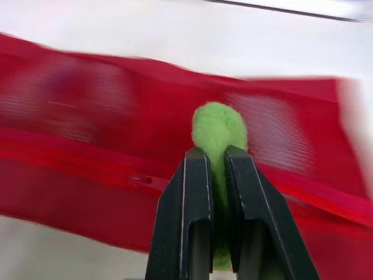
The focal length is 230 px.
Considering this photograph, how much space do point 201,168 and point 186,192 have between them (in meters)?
0.012

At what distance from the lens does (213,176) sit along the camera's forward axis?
0.249 ft

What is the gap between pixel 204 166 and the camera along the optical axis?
0.238ft

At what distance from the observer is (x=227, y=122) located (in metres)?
0.092

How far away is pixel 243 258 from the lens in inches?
2.45

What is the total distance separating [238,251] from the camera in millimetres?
62

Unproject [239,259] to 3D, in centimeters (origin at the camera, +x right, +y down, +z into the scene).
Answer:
(1.5, 3.4, 6.3)

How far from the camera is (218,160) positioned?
0.262 ft

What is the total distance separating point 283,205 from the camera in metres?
0.061

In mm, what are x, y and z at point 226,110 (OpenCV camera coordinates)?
(16, -12, 95)

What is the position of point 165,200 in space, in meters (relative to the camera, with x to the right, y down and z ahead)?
(-0.006, 0.017, 0.064)

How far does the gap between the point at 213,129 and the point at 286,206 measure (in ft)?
0.123

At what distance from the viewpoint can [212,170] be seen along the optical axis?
0.078 metres

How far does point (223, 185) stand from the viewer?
2.90 inches
